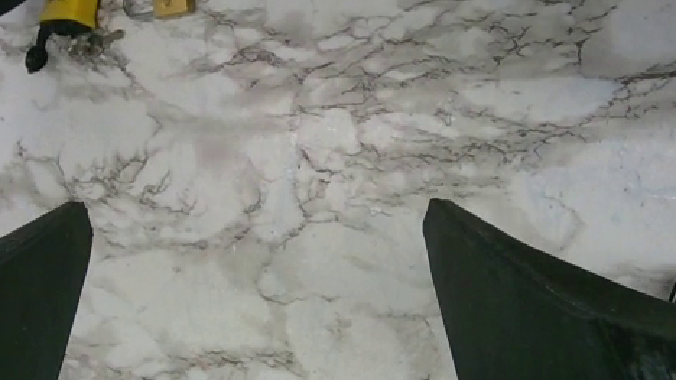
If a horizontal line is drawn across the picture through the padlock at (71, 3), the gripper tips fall below it.
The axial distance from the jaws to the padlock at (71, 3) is 28.9 centimeters.
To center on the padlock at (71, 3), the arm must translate left.
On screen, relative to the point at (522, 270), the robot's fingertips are higher.
